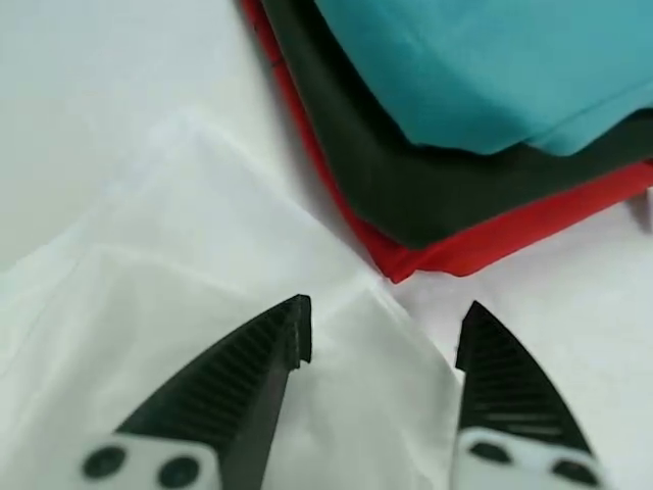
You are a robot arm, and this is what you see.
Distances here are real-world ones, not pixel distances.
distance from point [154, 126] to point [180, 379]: 12 centimeters
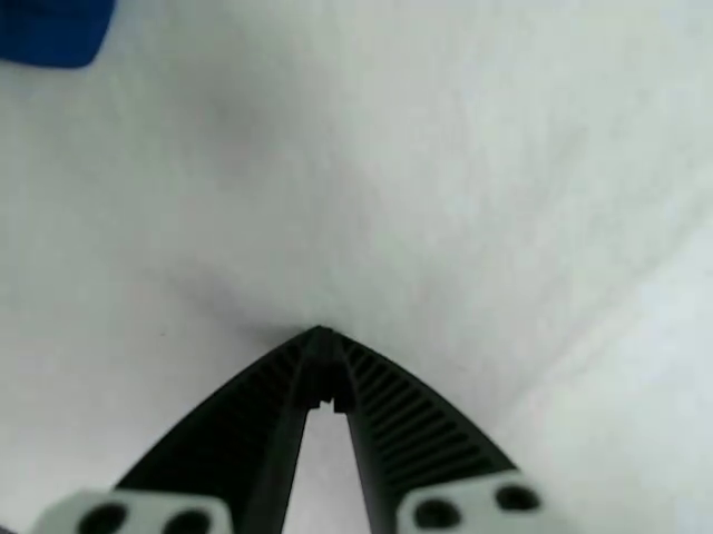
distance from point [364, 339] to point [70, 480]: 9 centimeters
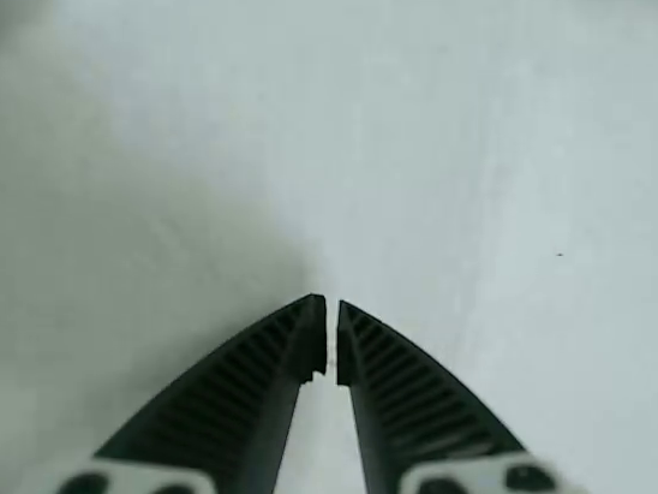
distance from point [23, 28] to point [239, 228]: 6 centimeters
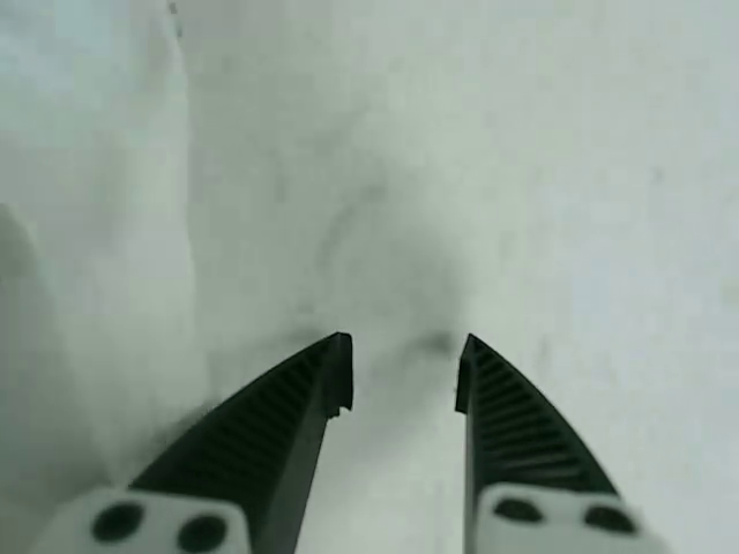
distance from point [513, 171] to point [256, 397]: 8 centimeters
